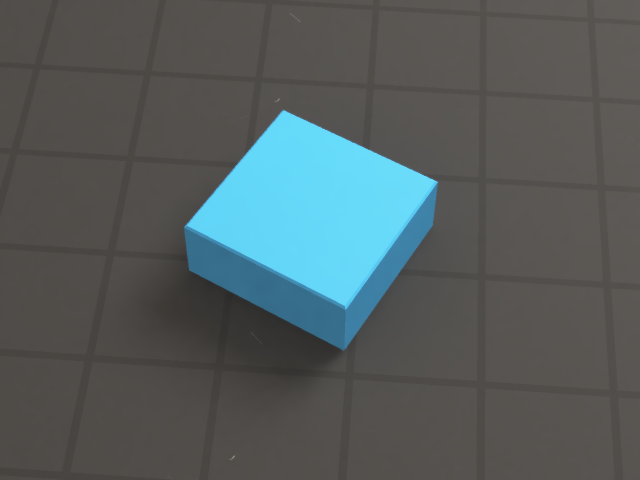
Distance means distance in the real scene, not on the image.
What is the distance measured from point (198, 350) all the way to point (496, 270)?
4.36 inches

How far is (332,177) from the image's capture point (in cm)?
48.5

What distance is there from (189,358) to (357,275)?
6.5 centimetres

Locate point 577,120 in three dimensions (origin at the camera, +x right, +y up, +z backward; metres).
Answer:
(0.101, 0.047, -0.537)

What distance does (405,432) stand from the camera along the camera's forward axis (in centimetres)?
45.5

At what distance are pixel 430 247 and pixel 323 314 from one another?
5.9cm

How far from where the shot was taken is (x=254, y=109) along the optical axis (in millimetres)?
540

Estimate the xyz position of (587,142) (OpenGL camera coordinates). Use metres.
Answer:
(0.103, 0.038, -0.531)

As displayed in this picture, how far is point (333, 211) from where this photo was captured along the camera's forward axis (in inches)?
18.73

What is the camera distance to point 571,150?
0.528 meters

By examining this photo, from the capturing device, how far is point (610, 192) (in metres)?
0.516

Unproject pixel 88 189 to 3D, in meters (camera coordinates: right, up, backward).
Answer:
(-0.087, 0.019, -0.515)

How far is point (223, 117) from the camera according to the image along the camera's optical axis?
21.15 inches

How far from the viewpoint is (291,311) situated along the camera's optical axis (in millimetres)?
473

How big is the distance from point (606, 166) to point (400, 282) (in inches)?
3.82

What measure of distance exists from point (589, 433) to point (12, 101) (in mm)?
257

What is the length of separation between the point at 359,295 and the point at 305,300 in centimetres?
1.8

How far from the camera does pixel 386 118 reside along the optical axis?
1.763 feet
